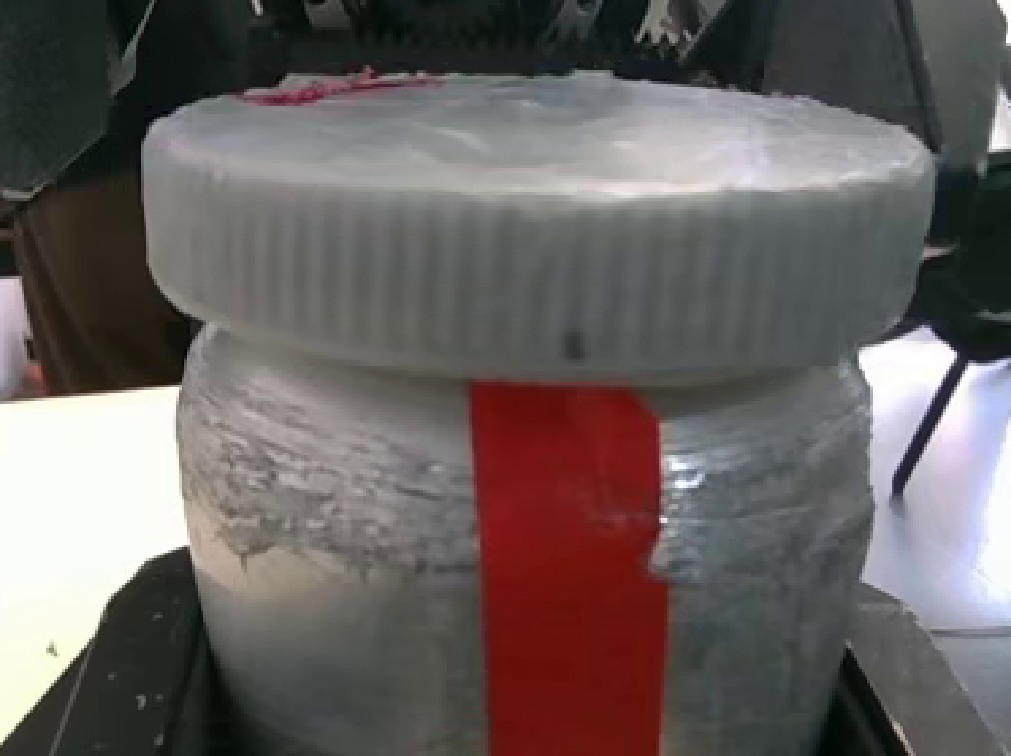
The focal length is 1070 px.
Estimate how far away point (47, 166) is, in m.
0.101
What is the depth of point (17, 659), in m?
0.335
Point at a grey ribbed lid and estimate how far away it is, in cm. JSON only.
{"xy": [556, 226], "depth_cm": 5.3}
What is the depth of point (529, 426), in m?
0.057
